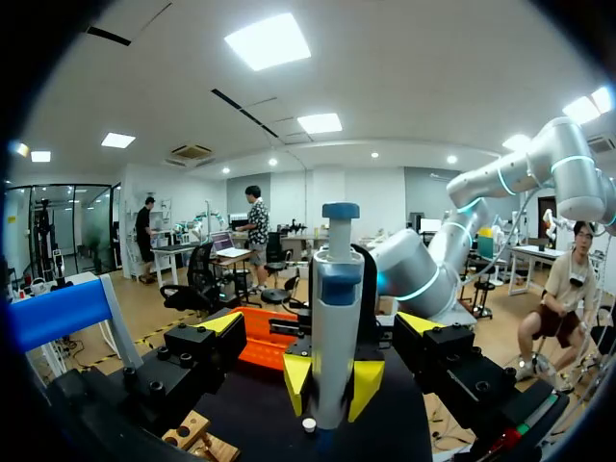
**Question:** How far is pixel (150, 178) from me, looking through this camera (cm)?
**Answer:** About 334.4 cm

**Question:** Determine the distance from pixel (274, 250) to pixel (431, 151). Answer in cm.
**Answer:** About 388.5 cm

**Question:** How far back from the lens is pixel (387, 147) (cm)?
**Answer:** About 347.9 cm

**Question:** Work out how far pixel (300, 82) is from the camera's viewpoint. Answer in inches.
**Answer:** About 67.7 in

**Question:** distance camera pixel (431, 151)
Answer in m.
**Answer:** About 3.362 m

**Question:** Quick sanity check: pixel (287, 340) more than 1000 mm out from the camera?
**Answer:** No

